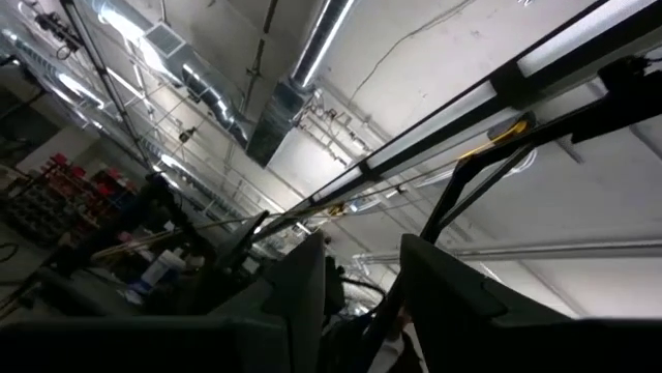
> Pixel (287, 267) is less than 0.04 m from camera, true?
no
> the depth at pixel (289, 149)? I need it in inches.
170.9 in, roughly.
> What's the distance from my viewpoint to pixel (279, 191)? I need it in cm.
Roughly 539.8 cm from the viewpoint.
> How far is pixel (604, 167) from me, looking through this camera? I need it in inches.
I'd estimate 86.4 in.
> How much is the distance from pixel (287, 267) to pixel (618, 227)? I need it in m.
3.155 m or so.
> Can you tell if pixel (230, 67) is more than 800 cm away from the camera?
no
